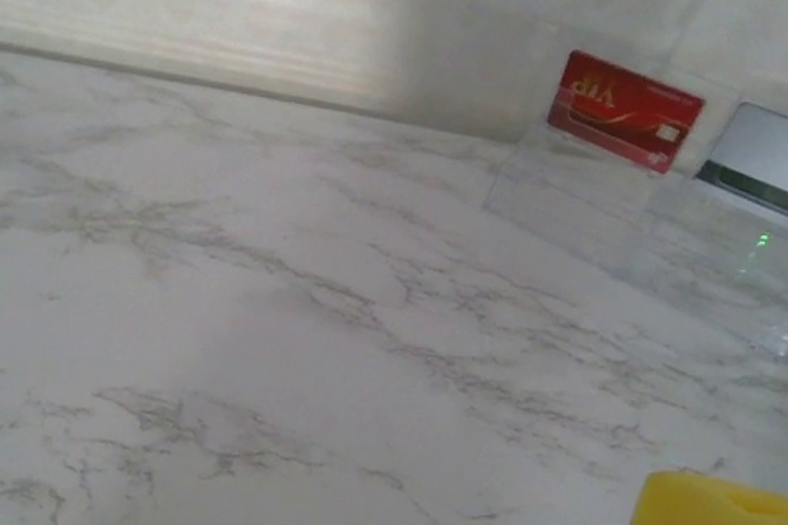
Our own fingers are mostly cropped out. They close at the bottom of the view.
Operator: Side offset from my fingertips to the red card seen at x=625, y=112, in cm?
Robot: 19.8 centimetres right
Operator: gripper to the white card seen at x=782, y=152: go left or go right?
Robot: Right
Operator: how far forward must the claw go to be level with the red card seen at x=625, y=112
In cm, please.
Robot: 34.9 centimetres
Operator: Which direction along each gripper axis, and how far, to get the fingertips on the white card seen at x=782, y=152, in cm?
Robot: 27.3 centimetres right; 3.4 centimetres down; 30.5 centimetres forward
